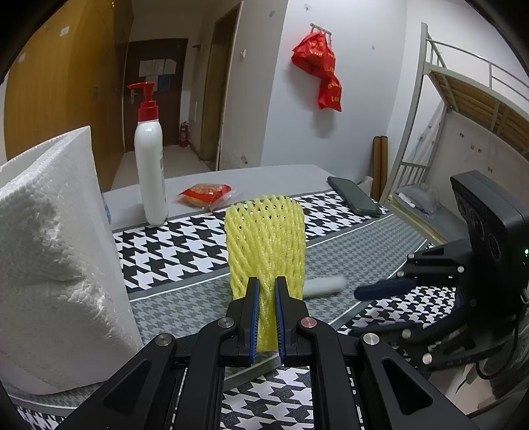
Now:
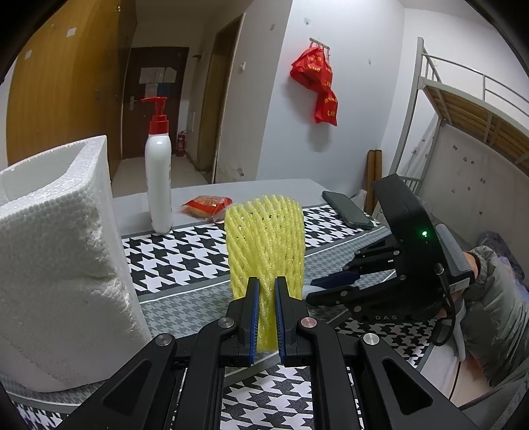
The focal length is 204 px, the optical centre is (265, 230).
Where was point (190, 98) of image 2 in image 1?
[192, 88]
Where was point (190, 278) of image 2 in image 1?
[184, 273]
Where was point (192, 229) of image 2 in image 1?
[188, 219]
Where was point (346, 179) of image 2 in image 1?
[352, 165]
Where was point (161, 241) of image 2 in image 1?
[155, 234]
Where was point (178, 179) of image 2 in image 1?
[180, 169]
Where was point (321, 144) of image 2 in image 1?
[326, 130]
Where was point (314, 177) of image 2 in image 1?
[319, 163]
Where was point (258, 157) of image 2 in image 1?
[262, 144]
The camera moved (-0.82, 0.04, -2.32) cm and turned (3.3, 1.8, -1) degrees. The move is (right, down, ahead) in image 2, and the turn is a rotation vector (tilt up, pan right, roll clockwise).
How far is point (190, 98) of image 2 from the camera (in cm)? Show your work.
Same point in image 1: (192, 88)
Lens distortion: too large to triangulate
Depth by eye ≈ 269.0 cm
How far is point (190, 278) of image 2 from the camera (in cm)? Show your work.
Same point in image 1: (184, 273)
Lens distortion: too large to triangulate
Depth by eye ≈ 22.6 cm
